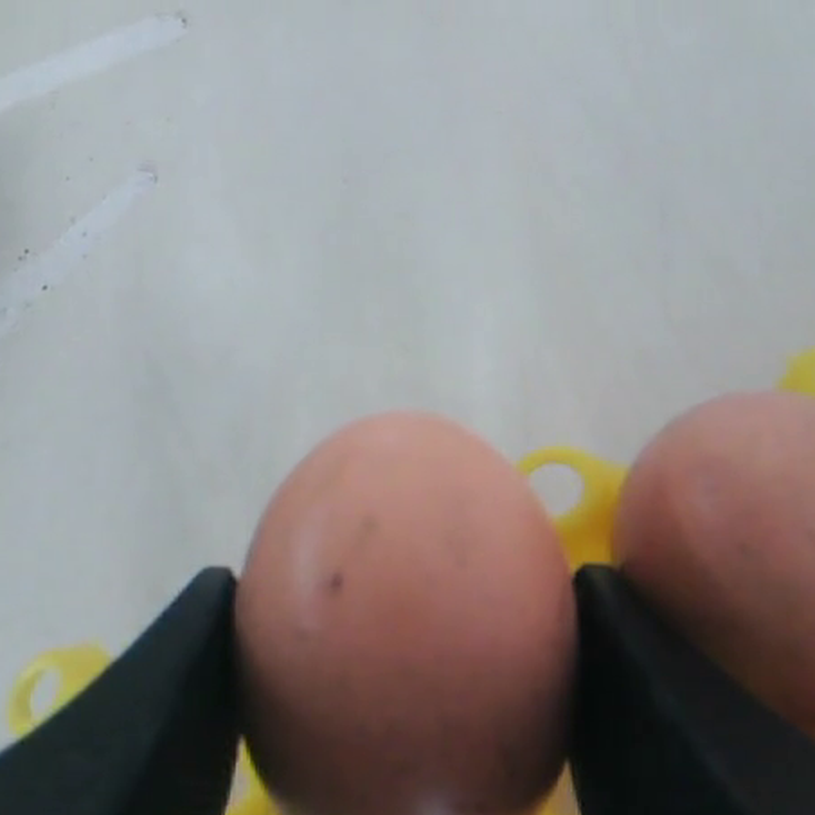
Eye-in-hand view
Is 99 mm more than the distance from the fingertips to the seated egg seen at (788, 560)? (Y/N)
Y
